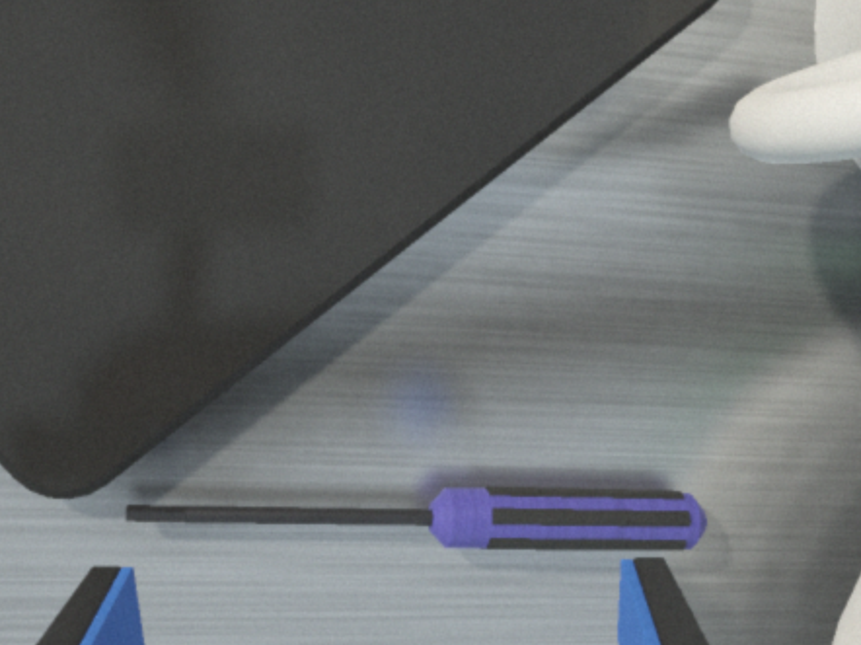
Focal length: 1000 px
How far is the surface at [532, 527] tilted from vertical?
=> 83 deg
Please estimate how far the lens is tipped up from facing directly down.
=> 14 deg
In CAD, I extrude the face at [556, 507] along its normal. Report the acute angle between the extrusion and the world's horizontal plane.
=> 39 deg
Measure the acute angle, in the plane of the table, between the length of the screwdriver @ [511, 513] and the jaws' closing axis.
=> 6 deg
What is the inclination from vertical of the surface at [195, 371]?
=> 90 deg
